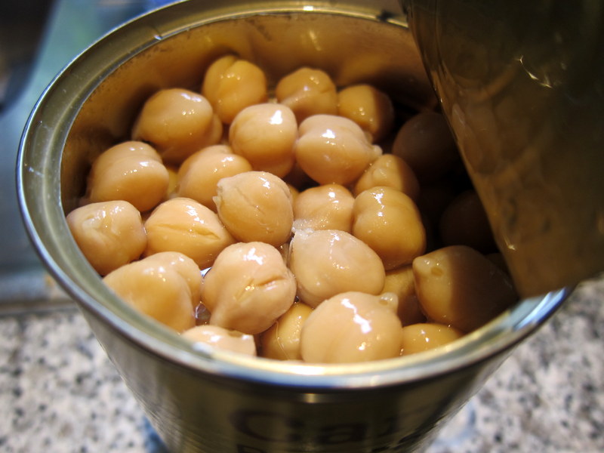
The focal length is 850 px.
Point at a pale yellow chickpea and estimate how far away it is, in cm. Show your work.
Location: (352, 329)
Opposite edges: (300, 340), (399, 320)
Span in pixels = sqrt((399 - 300)^2 + (340 - 320)^2) = 101 px
Real span: about 1.2 cm
Distance from the camera = focal length * real span / span in pixels = 850 * 1.2 / 101 = 10.1 cm
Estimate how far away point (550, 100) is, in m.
0.104
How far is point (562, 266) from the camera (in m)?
0.098
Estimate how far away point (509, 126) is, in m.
0.108
